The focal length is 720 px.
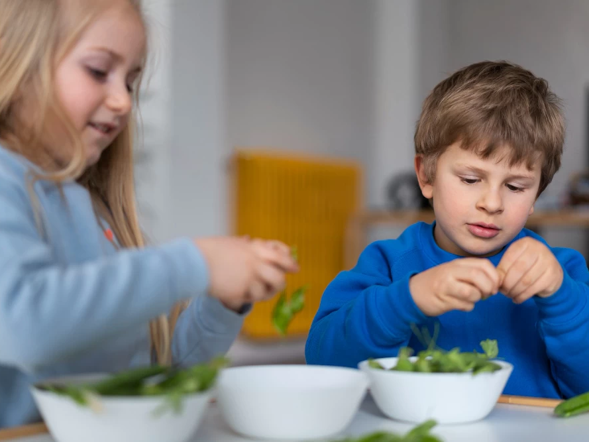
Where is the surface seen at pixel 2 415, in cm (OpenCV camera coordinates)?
(-29, 19, 71)

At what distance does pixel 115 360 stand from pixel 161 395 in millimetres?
308

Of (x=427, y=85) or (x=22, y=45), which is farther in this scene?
(x=427, y=85)

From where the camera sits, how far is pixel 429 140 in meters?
1.09

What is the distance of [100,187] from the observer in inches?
37.7

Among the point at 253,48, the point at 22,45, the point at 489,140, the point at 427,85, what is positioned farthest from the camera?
the point at 427,85

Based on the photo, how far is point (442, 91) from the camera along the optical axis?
110 cm

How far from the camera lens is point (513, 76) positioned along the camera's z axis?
1072 mm

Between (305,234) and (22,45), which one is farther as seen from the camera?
(305,234)

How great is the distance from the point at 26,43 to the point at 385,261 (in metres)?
0.59

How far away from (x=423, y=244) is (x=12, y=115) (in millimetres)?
610

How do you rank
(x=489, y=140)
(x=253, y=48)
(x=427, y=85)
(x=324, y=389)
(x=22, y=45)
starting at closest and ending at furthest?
(x=324, y=389), (x=22, y=45), (x=489, y=140), (x=253, y=48), (x=427, y=85)

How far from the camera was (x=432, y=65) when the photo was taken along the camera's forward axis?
4.42 metres

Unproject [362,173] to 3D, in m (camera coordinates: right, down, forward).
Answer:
(0.40, -0.28, 4.21)

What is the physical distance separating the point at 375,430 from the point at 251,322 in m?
2.84

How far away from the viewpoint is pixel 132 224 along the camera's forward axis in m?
0.96

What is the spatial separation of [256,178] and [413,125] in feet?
3.87

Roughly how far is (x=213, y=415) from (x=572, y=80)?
4.27 metres

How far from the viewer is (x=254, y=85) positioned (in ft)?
12.0

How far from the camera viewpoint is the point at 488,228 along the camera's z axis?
1.00 meters

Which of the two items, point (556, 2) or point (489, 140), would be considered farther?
point (556, 2)

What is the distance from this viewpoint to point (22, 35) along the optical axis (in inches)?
30.5

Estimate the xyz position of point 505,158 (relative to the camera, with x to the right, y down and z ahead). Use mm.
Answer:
(290, -85, 984)
